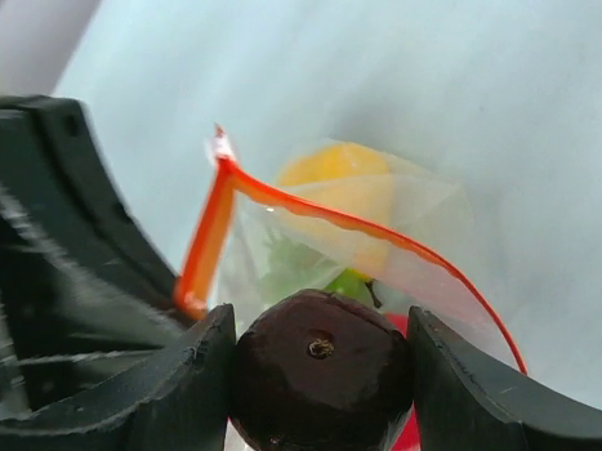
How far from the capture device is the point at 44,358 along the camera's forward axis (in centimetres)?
16.6

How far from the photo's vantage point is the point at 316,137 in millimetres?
383

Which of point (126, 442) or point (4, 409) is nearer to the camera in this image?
point (126, 442)

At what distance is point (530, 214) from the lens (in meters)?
0.295

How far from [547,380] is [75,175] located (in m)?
0.262

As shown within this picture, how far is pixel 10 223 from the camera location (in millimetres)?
150

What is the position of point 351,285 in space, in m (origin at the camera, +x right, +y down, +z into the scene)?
(0.034, 0.040, 0.337)

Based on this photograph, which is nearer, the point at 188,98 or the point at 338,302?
the point at 338,302

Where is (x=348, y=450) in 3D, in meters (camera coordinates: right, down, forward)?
(0.013, 0.060, 0.131)

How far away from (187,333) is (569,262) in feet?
0.798

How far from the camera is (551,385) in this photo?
0.274 metres

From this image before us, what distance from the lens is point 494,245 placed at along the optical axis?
0.990 feet

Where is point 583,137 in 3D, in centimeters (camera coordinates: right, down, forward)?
(16.8, -5.3, 29.2)

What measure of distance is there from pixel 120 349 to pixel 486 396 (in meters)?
0.131

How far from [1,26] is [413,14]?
0.436m

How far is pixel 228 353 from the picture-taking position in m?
0.131

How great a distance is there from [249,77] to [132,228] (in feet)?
0.895

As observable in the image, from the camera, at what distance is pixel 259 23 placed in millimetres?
435

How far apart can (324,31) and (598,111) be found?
20.8 centimetres

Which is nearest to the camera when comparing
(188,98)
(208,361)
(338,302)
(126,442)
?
(126,442)

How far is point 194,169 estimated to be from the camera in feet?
1.467

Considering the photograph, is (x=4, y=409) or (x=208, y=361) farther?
(x=4, y=409)

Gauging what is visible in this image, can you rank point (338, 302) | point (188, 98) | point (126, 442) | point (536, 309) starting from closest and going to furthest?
point (126, 442), point (338, 302), point (536, 309), point (188, 98)
